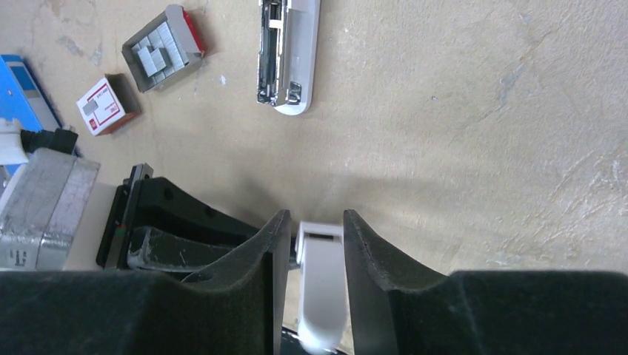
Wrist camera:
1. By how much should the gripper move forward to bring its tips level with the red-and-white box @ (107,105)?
15.6 cm
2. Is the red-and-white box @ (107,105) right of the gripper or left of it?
Left
